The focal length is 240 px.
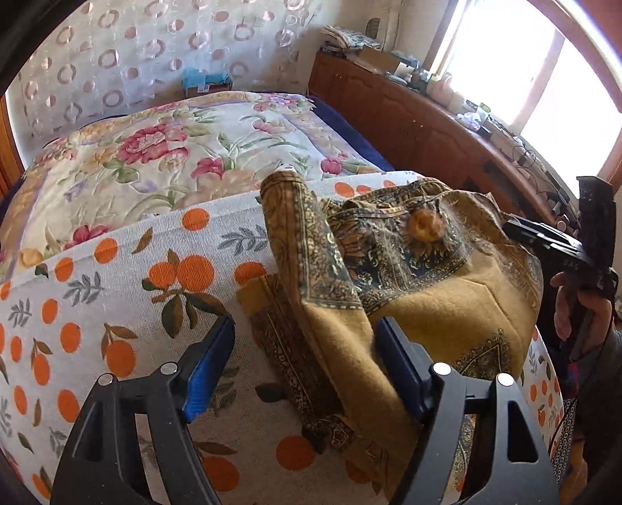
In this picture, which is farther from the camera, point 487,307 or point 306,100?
point 306,100

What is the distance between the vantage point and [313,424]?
0.103m

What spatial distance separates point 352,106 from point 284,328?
65.85 inches

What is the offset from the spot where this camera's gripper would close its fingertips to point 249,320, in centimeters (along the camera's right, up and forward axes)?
(-3.1, 0.1, 0.1)

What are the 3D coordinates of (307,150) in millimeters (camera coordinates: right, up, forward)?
(9, 365, 733)

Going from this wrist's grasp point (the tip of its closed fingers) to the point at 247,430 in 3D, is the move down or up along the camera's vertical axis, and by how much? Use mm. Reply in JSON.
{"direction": "down", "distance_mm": 52}

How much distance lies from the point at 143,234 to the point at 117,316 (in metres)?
0.065

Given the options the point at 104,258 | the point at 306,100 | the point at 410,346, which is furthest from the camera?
the point at 306,100

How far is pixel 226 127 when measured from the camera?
718 mm

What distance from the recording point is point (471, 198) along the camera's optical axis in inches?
7.48

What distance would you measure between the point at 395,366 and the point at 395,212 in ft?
0.382

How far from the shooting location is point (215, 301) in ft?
0.443

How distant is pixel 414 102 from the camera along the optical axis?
38.97 inches

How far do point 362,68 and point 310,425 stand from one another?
1740 mm

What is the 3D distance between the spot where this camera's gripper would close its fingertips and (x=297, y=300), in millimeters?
40

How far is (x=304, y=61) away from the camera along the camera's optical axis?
138.7 cm

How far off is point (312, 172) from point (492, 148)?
983 mm

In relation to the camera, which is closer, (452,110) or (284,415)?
(284,415)

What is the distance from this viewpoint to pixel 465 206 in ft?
0.614

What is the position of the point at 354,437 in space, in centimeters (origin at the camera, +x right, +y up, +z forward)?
(2.5, -8.9, 9.5)

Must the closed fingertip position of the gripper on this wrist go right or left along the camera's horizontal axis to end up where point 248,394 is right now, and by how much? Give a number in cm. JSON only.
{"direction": "left", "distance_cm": 2.9}

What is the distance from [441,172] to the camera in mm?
1032

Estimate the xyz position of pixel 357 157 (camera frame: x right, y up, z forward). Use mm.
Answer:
(189, 372, 787)

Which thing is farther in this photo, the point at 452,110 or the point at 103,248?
the point at 452,110

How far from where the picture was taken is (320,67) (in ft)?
4.631

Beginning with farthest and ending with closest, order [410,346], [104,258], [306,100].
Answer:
[306,100] > [104,258] > [410,346]

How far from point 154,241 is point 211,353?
10.7cm
